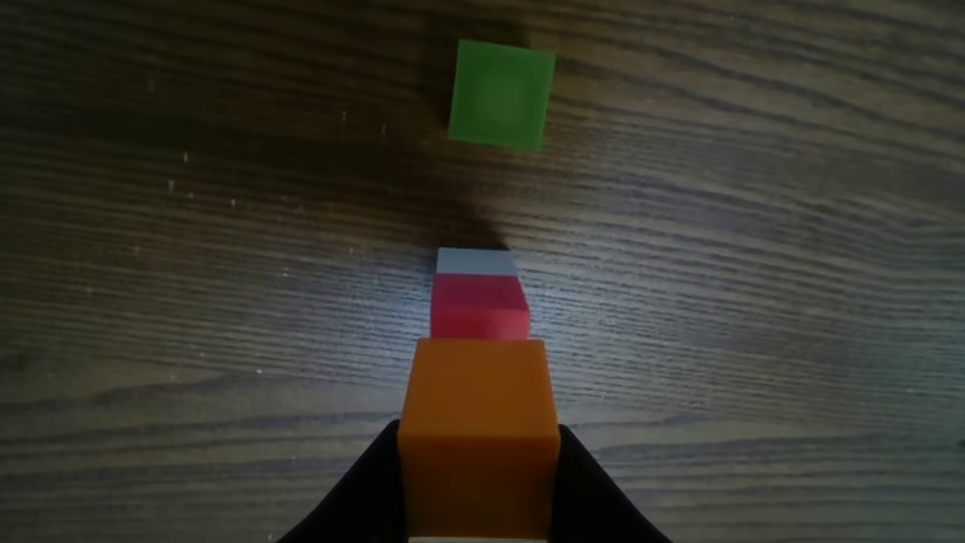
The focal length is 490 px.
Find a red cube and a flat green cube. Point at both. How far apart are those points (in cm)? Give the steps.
Red cube: at (481, 314), depth ≈ 12.3 cm
Flat green cube: at (502, 92), depth ≈ 13.1 cm
Difference in the image plane ≈ 5.9 cm
Depth difference = 13.1 - 12.3 = 0.8 cm
Total distance = sqrt(difference in the image plane^2 + depth difference^2) = sqrt(5.9^2 + 0.8^2) = 6.0 cm
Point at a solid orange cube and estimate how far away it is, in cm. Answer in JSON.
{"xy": [478, 408], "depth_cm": 8.5}
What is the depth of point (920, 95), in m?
0.163
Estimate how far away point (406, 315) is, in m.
0.181
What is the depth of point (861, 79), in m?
0.161
